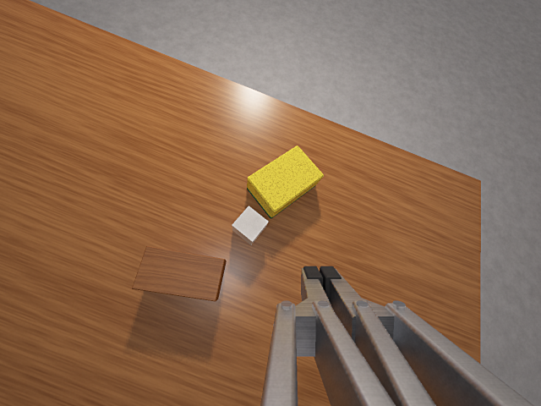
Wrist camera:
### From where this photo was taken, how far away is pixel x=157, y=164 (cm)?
About 34.6 centimeters.

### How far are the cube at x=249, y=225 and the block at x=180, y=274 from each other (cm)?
The distance is about 10.4 centimeters.

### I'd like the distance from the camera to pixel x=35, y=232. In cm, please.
Its depth is about 29.2 centimeters.

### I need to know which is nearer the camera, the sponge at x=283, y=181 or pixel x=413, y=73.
That's the sponge at x=283, y=181.

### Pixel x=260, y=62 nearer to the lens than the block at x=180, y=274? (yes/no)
no

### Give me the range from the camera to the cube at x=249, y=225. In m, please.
0.298 meters, roughly.

